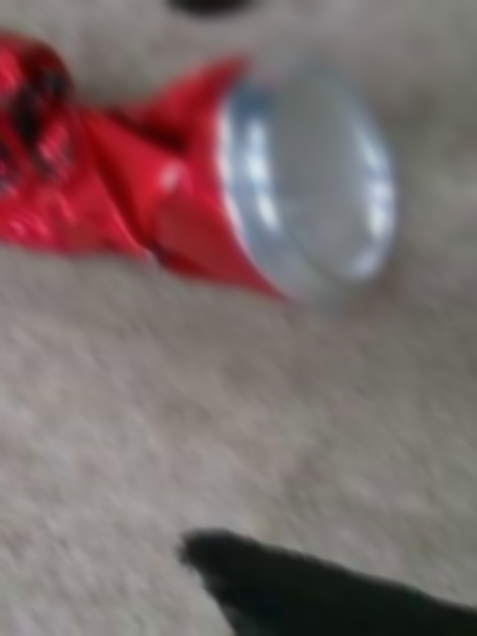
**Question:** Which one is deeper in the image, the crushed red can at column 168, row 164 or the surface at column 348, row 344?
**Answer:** surface at column 348, row 344

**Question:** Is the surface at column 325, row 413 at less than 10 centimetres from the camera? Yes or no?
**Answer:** No

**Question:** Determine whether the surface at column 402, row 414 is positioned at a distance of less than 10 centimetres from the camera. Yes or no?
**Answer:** No

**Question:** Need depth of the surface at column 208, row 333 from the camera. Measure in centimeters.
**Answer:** 18.5

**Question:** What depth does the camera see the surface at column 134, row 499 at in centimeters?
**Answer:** 19.1

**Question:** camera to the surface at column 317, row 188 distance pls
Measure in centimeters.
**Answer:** 14.1

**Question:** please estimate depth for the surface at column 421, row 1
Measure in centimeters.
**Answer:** 16.7

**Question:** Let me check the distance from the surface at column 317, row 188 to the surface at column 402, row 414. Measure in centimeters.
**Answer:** 5.9

